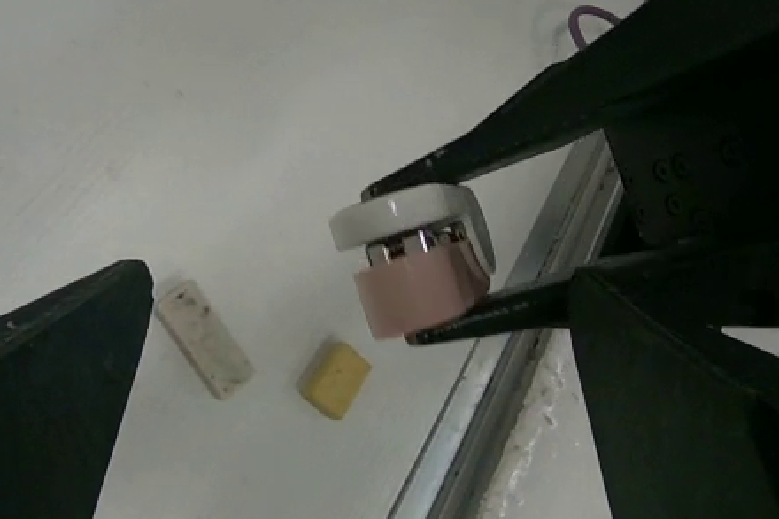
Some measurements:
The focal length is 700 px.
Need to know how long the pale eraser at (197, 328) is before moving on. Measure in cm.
5.4
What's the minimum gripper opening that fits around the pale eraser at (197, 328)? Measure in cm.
2.0
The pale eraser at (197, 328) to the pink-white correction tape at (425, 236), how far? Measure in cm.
19.2
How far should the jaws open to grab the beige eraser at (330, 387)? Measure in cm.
2.4
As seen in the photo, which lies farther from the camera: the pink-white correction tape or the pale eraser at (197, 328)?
pale eraser
